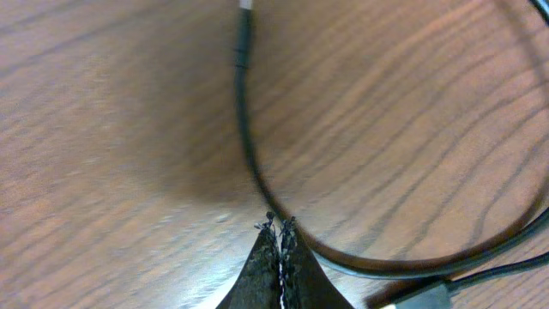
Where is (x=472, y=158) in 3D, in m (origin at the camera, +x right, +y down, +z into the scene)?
(0.102, 0.003, 0.141)

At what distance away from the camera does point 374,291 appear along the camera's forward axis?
0.140 m

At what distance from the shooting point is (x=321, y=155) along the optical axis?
13.7 cm

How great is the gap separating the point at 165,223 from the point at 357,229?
9.4 centimetres

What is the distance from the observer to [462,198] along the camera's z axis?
14.1cm

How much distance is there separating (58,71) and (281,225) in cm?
12.9

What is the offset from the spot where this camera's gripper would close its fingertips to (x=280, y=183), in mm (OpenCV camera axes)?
(5, -20, 41)

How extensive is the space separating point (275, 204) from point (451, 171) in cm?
9.1

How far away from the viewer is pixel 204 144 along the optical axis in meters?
0.134

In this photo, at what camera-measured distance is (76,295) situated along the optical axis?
0.434 feet

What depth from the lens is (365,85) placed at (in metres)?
0.137

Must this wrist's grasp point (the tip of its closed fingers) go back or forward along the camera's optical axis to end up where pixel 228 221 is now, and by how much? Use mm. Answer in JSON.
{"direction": "forward", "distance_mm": 40}

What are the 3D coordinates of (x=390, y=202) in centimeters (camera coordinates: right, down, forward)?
(6.0, 2.4, 13.9)

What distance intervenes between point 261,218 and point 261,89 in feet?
0.205

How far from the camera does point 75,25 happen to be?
0.130 metres

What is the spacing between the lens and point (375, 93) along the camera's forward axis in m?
0.138

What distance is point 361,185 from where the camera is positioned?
13.8 centimetres

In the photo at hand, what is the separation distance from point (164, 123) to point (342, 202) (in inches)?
3.73

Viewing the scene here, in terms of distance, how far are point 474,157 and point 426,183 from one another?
0.094ft

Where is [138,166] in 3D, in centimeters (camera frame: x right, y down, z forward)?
(-6.4, 0.7, 13.3)

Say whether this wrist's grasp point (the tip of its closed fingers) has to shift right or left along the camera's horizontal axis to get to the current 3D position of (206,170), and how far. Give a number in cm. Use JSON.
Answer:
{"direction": "left", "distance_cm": 3.1}

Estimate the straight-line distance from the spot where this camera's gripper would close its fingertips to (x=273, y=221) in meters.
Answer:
0.041
